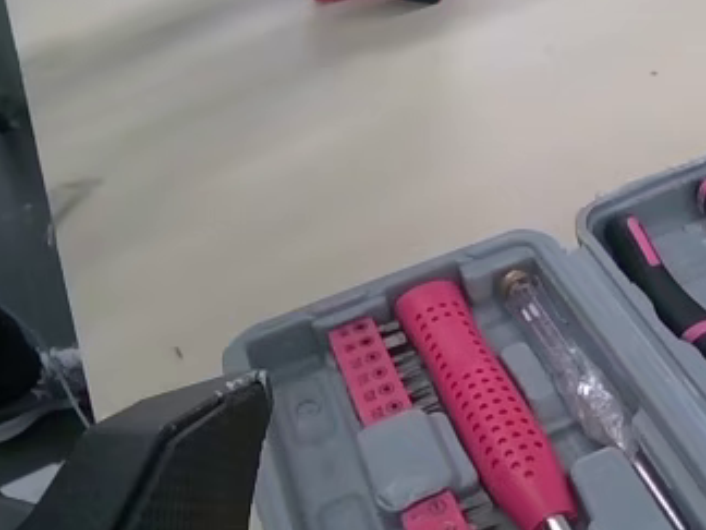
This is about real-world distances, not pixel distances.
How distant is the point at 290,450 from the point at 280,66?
0.266m

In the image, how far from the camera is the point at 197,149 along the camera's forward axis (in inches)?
17.07

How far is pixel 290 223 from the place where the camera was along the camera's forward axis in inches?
14.65

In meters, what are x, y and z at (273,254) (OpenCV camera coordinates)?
(-0.032, -0.004, 0.359)

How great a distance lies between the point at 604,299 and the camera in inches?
10.63

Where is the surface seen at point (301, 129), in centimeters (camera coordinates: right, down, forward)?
(-2.4, -6.4, 42.6)

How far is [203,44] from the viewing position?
0.517 meters

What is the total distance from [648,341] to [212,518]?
201 millimetres

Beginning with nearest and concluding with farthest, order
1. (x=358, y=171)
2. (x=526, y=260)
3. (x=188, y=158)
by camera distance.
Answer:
(x=526, y=260) → (x=358, y=171) → (x=188, y=158)

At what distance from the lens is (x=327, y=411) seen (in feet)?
0.905

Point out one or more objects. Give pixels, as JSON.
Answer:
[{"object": "thin clear-handled screwdriver", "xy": [617, 422]}]

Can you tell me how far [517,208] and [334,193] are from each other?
0.271ft

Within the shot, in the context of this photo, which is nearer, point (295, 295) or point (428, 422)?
point (428, 422)

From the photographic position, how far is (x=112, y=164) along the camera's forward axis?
44.0 cm

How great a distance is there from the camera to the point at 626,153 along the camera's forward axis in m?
0.355

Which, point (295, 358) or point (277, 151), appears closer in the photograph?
point (295, 358)

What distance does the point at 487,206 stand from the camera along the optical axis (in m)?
0.350

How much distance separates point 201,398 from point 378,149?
318mm
